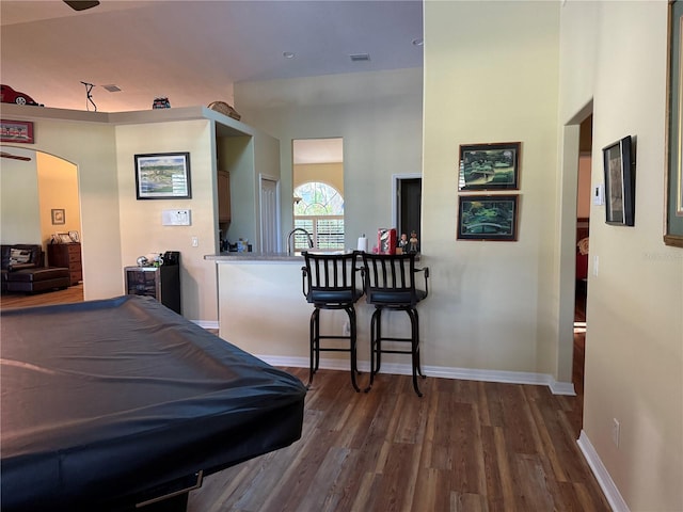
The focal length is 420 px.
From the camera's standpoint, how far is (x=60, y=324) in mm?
2111

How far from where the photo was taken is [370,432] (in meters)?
2.68

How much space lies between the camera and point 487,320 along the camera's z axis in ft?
11.5

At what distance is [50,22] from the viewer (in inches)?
186

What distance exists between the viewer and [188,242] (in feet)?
17.3

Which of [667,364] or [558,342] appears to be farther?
[558,342]

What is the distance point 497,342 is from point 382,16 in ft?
11.9

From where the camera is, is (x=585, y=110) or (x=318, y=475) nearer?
(x=318, y=475)

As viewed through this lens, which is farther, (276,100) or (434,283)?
(276,100)

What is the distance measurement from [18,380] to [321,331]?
2.67 metres

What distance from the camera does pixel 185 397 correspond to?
117 centimetres

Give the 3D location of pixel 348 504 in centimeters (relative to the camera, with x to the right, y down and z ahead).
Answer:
(3, 118, 200)

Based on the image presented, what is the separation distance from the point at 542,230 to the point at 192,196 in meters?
3.91

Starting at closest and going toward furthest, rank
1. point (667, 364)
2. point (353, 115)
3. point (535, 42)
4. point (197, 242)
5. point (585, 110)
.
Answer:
1. point (667, 364)
2. point (585, 110)
3. point (535, 42)
4. point (197, 242)
5. point (353, 115)

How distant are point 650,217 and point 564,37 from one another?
6.96 feet

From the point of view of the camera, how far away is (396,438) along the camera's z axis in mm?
2598

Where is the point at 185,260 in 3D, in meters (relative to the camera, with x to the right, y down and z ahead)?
(-1.96, 0.06, 5.30)

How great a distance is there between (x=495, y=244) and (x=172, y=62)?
5.01 meters

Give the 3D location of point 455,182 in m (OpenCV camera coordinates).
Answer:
(0.93, -0.60, 3.46)

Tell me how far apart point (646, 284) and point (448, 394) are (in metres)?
1.90

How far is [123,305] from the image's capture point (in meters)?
2.54

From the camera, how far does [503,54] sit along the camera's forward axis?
331cm

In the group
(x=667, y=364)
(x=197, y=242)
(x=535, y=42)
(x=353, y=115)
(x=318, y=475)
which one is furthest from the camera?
(x=353, y=115)
